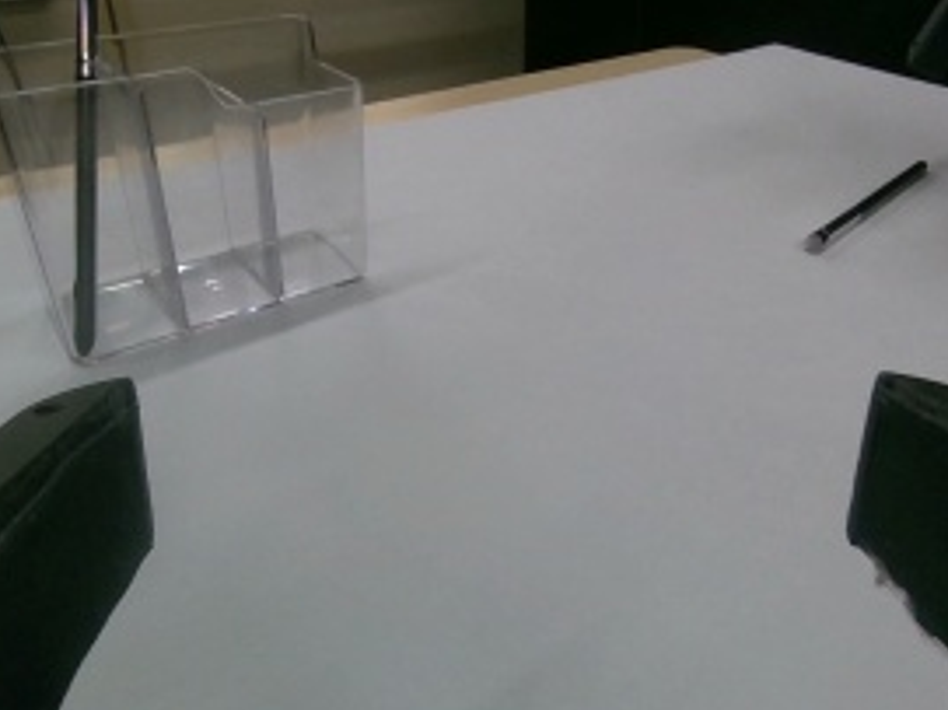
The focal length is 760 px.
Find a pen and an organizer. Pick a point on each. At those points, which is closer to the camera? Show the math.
Pen: pixel (823, 239), depth ≈ 36.5 cm
Organizer: pixel (218, 113), depth ≈ 26.3 cm
Depths: 26.3 < 36.5
Closer: organizer
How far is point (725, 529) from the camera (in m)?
0.224
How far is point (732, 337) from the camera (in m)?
0.308
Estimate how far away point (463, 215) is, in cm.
39.8
